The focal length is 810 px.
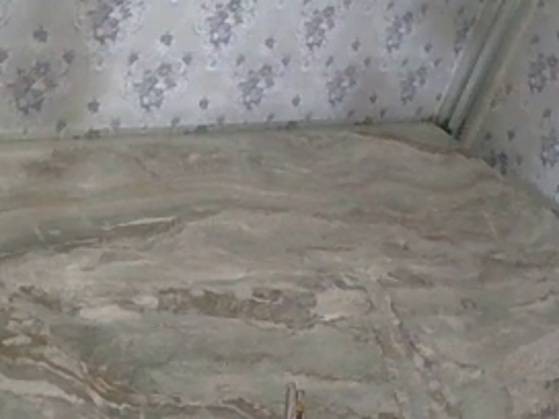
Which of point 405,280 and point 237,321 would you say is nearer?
point 237,321

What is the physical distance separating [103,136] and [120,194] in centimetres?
11.5

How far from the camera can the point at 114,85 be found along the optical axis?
27.93 inches

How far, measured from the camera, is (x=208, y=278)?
1.884 feet

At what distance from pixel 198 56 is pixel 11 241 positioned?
0.918 feet

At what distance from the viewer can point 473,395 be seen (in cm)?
55.4

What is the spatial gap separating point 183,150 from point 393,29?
0.975ft

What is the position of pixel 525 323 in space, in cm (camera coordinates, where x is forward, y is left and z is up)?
(65.1, -19.8, -9.2)

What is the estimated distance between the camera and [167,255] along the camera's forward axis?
22.99 inches

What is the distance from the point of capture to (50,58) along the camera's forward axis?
0.657 metres

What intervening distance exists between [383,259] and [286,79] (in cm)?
24.9

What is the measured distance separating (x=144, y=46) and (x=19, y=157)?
0.150 m

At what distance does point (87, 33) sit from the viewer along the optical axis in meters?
0.664

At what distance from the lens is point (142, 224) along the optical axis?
23.83 inches

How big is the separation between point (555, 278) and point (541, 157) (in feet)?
0.845

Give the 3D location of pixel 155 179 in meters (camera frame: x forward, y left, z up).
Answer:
(0.665, 0.102, 0.024)

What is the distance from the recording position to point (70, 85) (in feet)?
2.244

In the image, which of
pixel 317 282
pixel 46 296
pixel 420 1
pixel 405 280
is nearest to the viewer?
pixel 46 296

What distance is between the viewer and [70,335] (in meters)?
0.485

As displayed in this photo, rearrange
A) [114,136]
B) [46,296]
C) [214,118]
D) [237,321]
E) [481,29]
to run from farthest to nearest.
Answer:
[481,29] → [214,118] → [114,136] → [237,321] → [46,296]

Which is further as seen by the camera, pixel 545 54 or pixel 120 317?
pixel 545 54

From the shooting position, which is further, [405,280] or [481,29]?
[481,29]

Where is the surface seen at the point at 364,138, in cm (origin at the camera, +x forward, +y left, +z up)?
(85.9, -9.0, 7.5)
